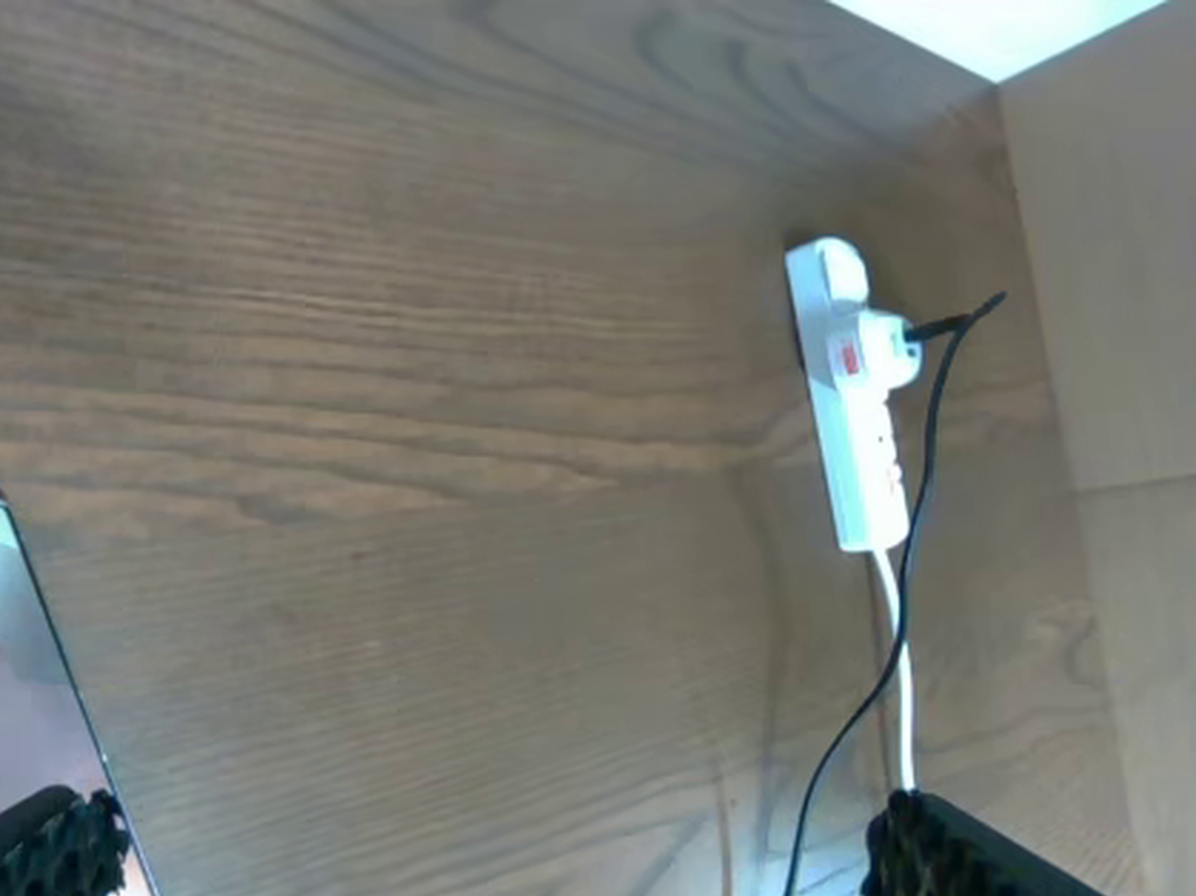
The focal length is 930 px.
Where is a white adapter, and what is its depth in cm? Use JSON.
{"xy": [860, 352], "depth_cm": 56.7}
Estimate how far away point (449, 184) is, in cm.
43.9
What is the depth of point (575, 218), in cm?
49.2
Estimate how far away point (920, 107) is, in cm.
79.4
